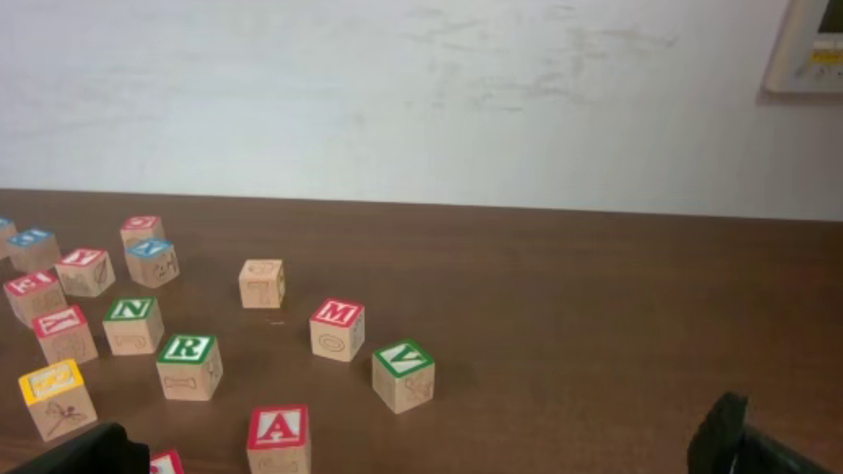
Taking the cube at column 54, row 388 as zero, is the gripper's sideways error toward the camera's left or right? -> right
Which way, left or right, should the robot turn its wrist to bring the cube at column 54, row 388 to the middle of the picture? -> left
